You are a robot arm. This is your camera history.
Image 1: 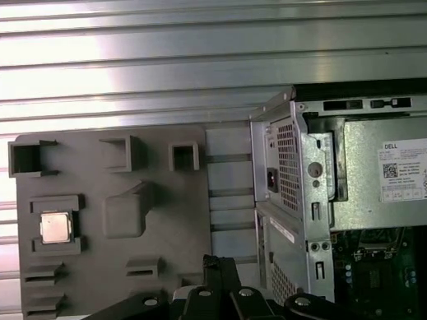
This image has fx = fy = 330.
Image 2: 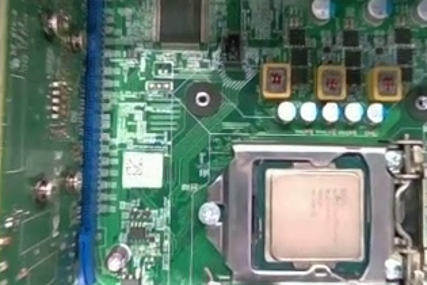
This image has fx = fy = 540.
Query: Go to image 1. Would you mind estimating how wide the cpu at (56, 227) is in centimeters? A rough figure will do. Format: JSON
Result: {"value_cm": 4}
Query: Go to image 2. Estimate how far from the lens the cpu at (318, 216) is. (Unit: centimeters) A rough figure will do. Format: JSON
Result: {"value_cm": 17}
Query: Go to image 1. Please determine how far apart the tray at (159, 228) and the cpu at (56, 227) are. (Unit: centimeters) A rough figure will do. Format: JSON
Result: {"value_cm": 11}
